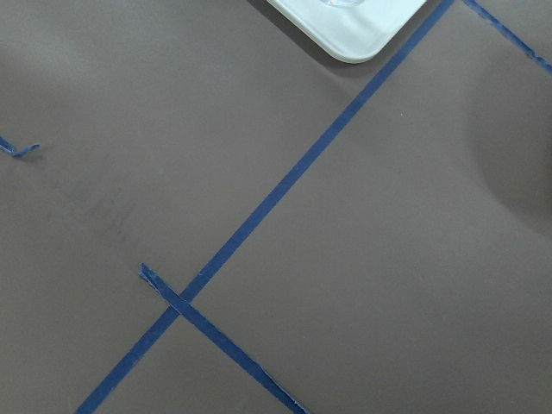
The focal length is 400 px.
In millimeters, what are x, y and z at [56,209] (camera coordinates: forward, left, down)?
(300, 165, 0)

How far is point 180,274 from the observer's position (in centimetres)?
30.3

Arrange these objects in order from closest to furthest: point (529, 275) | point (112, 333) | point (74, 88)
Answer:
point (112, 333) < point (74, 88) < point (529, 275)

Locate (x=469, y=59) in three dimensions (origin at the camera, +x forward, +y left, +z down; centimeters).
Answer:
(38.6, -18.6, -14.4)

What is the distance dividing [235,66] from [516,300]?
1.023 ft

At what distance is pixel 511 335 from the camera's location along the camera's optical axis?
332 mm

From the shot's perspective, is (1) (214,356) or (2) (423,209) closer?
(1) (214,356)

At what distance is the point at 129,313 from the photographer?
0.958 ft

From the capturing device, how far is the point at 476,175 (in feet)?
1.180

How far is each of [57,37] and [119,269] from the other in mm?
199

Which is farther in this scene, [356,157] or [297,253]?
[356,157]

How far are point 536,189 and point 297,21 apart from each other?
0.264 m

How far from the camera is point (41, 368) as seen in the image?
0.276 metres

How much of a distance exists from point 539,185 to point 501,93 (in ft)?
0.307

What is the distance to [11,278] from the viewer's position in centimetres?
28.5

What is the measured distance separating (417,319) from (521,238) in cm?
12.4

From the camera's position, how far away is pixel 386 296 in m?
0.324

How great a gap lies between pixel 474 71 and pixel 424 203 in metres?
0.146

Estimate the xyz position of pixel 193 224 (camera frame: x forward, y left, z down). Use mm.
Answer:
(313, 65, 12)

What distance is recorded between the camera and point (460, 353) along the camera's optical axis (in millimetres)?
323

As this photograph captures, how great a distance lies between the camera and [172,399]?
0.284 metres

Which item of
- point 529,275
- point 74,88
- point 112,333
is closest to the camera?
point 112,333

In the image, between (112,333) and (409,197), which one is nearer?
(112,333)
